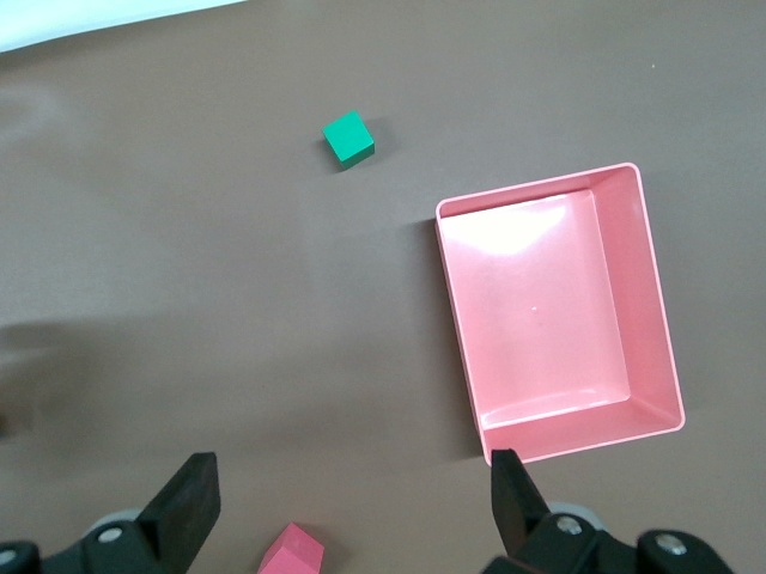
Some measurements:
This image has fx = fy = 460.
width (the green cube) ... 5.0 centimetres
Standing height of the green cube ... 5.0 centimetres
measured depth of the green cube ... 58.4 centimetres
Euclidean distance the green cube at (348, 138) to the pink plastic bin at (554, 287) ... 34.1 centimetres
